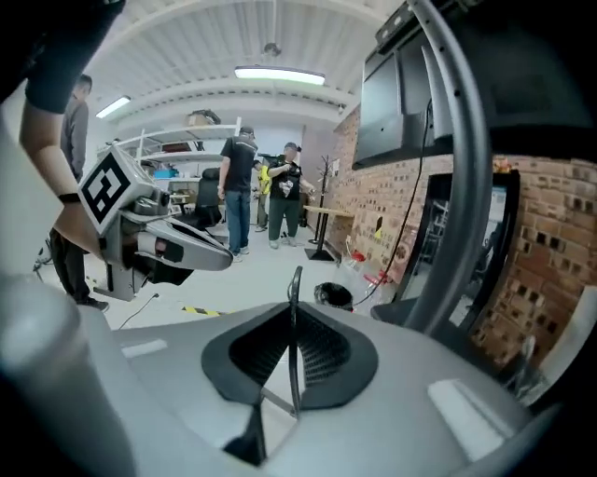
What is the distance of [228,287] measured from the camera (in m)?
1.16

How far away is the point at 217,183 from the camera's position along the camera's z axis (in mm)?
1874

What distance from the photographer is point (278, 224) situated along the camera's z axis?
219.9 cm

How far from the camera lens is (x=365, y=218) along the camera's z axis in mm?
925

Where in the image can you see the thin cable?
(295, 306)

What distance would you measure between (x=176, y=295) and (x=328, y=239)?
234.8cm

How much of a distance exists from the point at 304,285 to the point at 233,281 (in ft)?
2.27

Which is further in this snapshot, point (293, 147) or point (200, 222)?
point (293, 147)

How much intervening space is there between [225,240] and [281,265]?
38.41 inches

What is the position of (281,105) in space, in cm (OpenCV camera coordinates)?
(-24.3, -246.8, 211.7)

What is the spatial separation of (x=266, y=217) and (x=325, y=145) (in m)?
2.27

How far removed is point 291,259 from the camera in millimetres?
1930

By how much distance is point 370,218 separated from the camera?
0.86m

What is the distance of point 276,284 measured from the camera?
4.331 feet

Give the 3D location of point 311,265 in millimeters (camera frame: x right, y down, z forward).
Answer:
(222, 405, 1807)

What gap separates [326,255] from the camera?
83.51 inches

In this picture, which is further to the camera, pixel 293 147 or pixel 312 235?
pixel 312 235

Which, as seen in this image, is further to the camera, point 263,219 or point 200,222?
point 263,219
